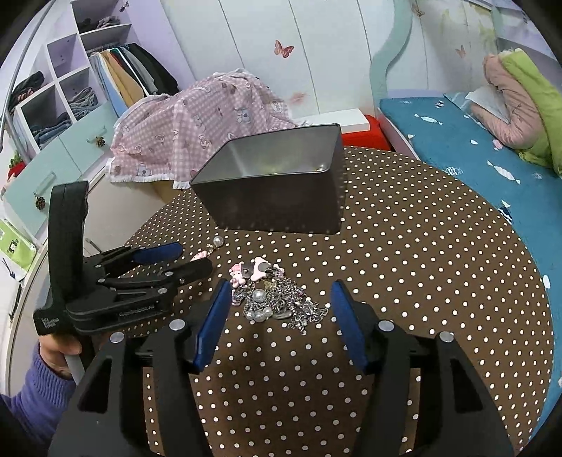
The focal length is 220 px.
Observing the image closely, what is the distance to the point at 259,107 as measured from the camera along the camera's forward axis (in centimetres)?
100.5

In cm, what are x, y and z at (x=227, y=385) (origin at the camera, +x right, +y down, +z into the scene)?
(-4.0, 11.6, 12.8)

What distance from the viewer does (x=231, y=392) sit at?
0.123 m

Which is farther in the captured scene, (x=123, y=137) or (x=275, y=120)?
(x=275, y=120)

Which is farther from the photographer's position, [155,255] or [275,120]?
[275,120]

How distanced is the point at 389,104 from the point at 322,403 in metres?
1.401

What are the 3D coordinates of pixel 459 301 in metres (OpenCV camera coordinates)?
(0.134, 0.054, 0.115)

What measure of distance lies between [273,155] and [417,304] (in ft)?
0.565

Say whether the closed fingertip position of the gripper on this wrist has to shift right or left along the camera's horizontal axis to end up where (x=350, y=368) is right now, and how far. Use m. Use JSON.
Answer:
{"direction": "right", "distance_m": 0.044}

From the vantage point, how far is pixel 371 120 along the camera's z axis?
3.783 feet

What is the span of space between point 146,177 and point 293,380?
1.052 m

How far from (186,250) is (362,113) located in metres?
1.303

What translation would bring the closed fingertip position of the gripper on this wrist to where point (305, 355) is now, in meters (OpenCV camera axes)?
(0.016, 0.051, 0.003)

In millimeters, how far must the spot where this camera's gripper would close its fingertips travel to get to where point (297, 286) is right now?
43

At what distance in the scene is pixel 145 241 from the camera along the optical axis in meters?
0.288

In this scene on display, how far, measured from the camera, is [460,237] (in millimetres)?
147

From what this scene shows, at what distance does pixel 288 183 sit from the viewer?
0.167 m

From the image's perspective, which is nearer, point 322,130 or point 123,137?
point 322,130

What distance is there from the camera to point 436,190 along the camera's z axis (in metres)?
0.191

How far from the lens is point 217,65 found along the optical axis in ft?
3.512

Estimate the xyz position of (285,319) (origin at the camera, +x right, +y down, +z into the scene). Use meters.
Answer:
(0.003, 0.068, 0.156)

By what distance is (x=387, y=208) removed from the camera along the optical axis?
0.649ft

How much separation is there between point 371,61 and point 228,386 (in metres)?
1.525

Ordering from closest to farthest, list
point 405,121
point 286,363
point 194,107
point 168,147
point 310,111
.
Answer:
point 286,363 < point 194,107 < point 168,147 < point 405,121 < point 310,111

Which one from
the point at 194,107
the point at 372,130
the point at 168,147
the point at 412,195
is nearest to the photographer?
the point at 412,195

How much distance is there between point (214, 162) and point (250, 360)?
199 mm

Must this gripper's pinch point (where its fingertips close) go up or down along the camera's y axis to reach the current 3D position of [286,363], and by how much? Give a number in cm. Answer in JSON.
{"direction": "down", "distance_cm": 5.7}
